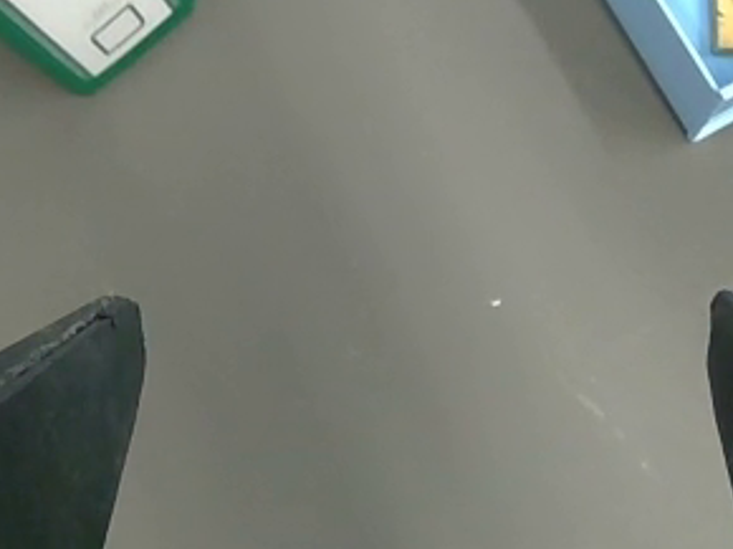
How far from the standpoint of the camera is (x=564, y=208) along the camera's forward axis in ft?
1.466

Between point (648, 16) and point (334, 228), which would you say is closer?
point (648, 16)

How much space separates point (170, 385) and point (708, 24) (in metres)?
0.298

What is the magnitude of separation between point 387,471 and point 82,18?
23.4 cm

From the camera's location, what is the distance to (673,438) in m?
0.430

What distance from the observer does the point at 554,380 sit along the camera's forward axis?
1.436 feet

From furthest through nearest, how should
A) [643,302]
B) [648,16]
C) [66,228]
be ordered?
1. [66,228]
2. [643,302]
3. [648,16]

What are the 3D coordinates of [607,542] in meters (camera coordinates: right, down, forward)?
(0.103, 0.114, 0.427)

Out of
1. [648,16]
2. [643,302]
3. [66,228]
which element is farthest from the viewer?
[66,228]

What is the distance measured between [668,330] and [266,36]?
232 millimetres

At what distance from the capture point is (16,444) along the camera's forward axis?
11.0 cm

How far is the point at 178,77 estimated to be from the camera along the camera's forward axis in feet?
1.550

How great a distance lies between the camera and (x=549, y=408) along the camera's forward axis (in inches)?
17.18

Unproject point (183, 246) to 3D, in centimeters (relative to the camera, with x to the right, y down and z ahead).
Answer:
(-8.4, -1.4, 46.1)

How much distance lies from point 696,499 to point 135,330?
338 mm

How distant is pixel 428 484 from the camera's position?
43.7 centimetres

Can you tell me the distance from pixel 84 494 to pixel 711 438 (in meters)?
0.353

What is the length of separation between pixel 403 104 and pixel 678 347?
0.167 m

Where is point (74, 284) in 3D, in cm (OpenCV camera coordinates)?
(-13.4, 0.4, 46.4)

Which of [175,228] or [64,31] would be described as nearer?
[64,31]

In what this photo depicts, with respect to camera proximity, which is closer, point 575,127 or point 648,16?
point 648,16

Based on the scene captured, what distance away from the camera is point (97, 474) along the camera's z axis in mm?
136

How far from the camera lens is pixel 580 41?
17.95 inches
